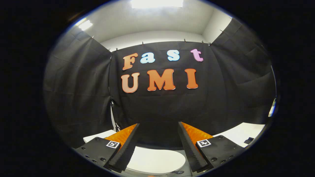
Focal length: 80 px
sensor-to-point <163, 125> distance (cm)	106.0
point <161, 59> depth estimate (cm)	116.9
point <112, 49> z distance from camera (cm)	146.6
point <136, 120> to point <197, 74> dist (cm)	123.2
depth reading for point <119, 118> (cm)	123.8
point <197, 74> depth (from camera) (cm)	107.5
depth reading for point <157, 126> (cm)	107.7
